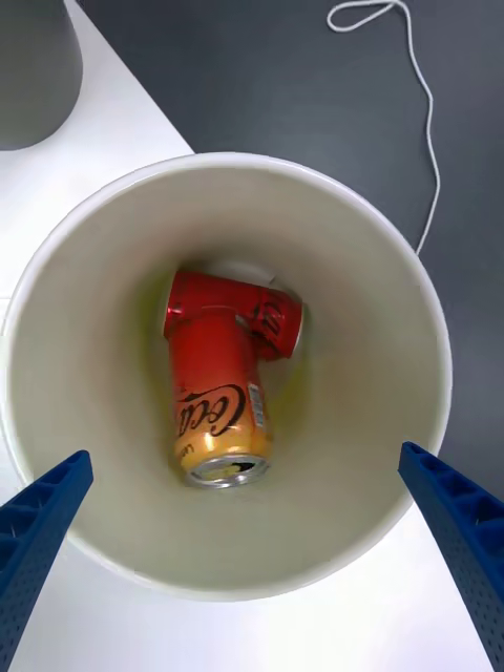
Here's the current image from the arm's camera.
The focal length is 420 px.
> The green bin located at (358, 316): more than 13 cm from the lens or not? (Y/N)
Y
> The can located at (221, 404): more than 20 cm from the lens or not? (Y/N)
Y
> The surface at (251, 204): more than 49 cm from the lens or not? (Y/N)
N
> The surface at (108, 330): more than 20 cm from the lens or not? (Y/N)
Y
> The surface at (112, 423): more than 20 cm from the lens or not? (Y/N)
Y
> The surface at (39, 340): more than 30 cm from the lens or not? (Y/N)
N
